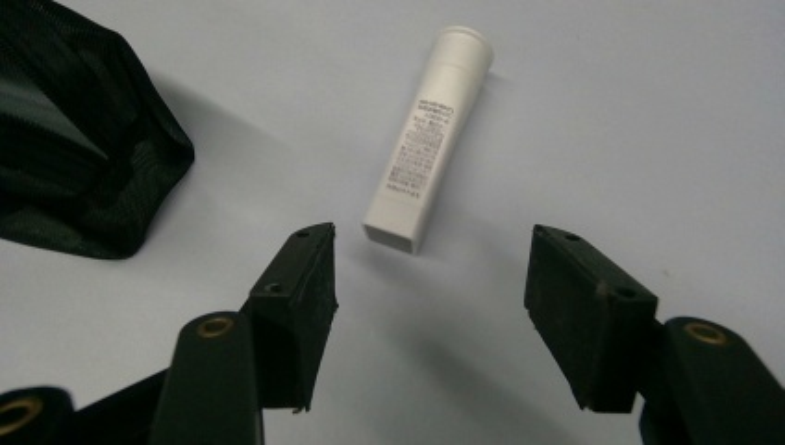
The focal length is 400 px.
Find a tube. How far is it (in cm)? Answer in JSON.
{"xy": [426, 139], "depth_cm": 14.3}
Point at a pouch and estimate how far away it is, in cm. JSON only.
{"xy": [74, 147], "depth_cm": 11.9}
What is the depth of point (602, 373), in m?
0.07
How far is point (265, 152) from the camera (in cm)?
17.0
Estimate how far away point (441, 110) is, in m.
0.15
